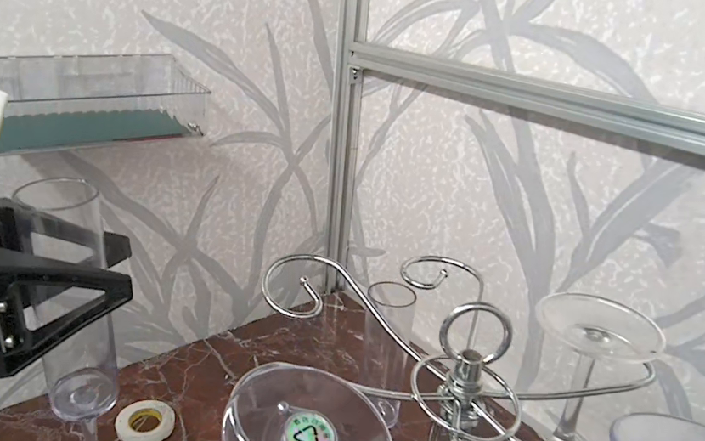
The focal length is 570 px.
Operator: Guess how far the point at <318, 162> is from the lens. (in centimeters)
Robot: The point at <318, 162> sits about 99cm away.
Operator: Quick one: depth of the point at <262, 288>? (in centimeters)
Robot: The point at <262, 288> sits about 100cm away.
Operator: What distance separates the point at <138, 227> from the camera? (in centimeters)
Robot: Somewhere near 81cm.
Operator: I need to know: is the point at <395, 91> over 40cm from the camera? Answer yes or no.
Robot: Yes.
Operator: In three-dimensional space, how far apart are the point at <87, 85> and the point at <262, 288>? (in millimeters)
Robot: About 441mm apart.
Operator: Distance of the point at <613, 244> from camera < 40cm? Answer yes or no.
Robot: No.
